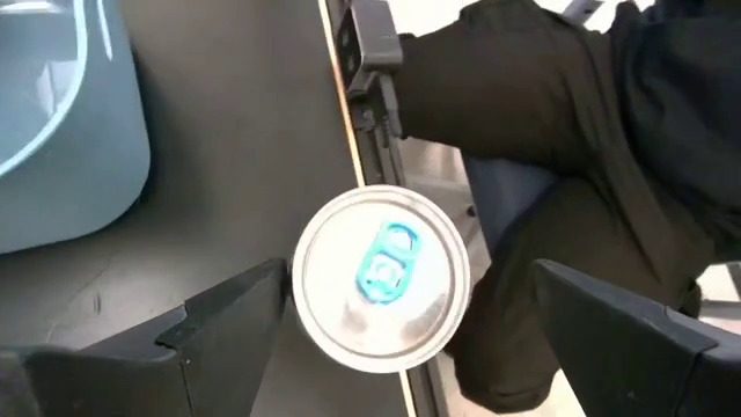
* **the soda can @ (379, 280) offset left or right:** left 0.9 centimetres
